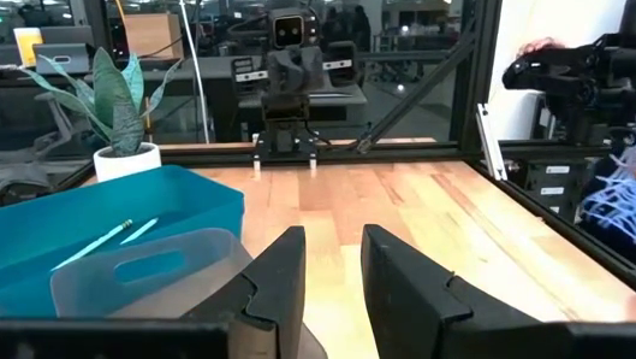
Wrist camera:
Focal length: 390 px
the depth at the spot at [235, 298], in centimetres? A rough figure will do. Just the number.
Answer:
6
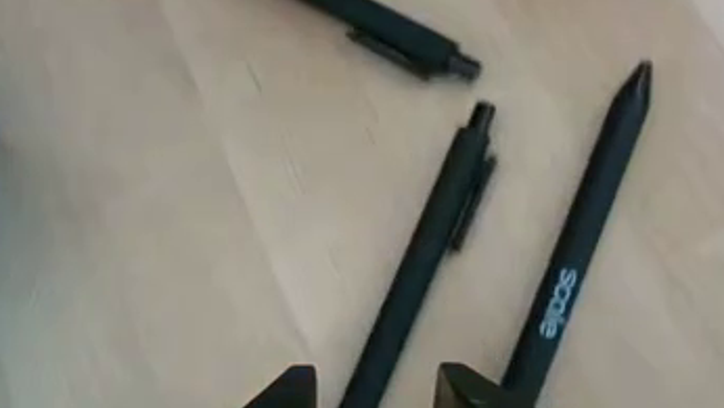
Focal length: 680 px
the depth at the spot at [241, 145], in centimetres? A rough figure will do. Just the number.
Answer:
21
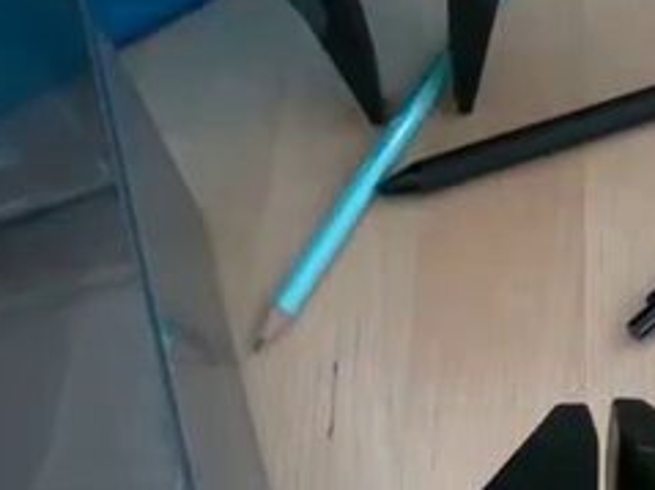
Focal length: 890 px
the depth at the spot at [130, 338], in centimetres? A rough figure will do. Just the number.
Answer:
26
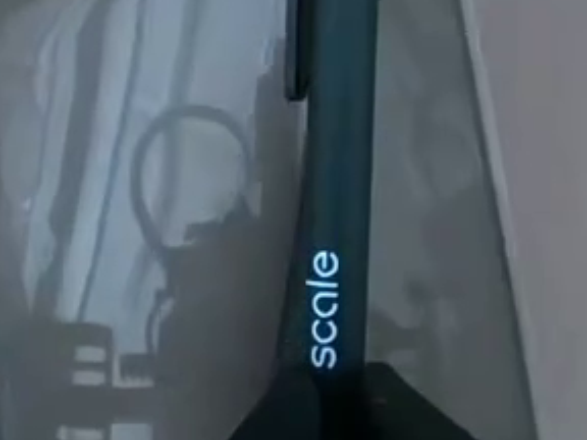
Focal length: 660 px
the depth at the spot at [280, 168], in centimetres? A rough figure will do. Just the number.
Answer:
15
